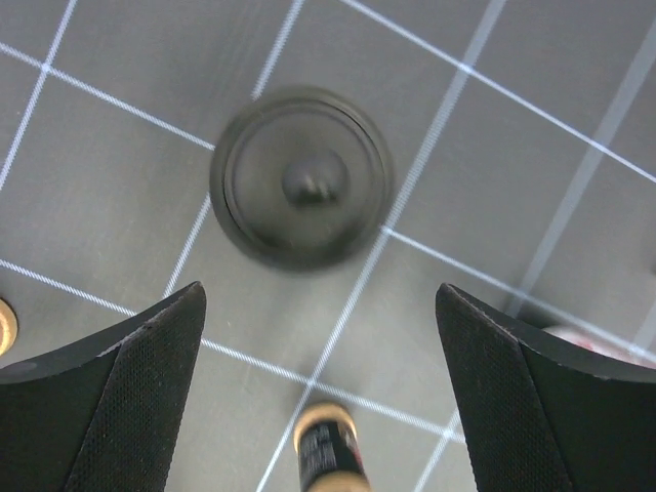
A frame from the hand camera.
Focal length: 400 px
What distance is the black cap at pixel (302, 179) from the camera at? 23.7 centimetres
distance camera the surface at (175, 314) 12.4 centimetres
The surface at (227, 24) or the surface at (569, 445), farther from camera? the surface at (227, 24)
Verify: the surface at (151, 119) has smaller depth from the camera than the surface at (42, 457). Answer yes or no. no
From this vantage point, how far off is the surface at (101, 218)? 22.6 centimetres
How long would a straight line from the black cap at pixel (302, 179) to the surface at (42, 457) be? 19.0 centimetres
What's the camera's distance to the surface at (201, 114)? 22.5 centimetres
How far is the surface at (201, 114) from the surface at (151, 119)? 2.7 centimetres
